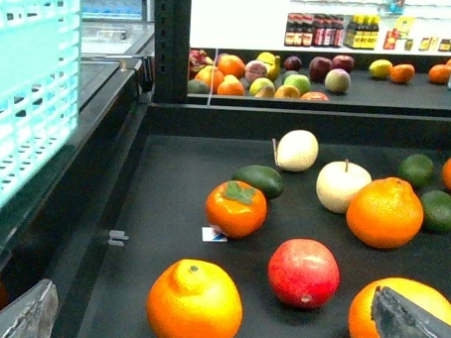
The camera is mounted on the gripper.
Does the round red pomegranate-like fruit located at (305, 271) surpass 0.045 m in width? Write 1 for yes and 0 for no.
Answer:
1
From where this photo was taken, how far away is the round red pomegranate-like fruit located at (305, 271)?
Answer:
0.458 m.
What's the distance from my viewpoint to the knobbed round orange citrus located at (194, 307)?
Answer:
0.391 m.
